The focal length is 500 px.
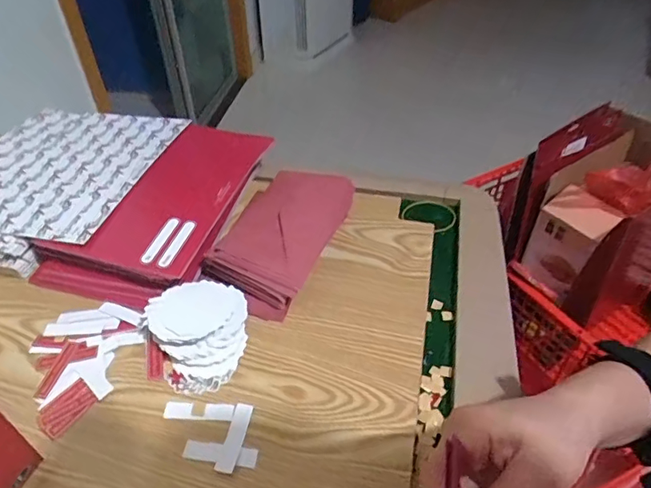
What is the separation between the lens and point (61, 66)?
1.102 meters

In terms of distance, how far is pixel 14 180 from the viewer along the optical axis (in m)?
0.553

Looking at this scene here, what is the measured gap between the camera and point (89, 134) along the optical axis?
0.624 meters

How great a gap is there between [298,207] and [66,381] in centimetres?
28.6

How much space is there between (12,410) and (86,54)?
38.39 inches

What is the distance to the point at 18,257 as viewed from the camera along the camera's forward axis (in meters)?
0.498

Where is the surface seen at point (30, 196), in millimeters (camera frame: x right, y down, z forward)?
(-334, -54, 536)

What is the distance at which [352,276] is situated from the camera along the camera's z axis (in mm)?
522

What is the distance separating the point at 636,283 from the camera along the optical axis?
0.891 meters

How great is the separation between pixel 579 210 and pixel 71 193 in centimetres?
66.9

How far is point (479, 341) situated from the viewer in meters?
0.682

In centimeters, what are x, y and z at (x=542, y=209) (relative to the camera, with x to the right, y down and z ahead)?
(31.9, -5.1, 76.4)

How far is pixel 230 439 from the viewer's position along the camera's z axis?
1.292 ft

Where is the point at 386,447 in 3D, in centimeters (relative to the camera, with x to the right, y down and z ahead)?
(4.7, 15.9, 39.1)

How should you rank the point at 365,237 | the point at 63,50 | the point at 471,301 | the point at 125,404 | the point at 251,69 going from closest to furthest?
1. the point at 125,404
2. the point at 365,237
3. the point at 471,301
4. the point at 63,50
5. the point at 251,69

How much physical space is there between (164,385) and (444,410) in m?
0.242

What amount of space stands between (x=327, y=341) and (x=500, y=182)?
0.571 metres

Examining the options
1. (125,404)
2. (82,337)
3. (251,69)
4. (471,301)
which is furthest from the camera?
(251,69)

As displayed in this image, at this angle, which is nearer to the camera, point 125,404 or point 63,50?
point 125,404

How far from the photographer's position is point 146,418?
408 mm

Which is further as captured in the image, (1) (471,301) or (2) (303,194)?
(1) (471,301)

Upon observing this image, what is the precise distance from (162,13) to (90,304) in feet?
4.371

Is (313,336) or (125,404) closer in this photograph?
(125,404)
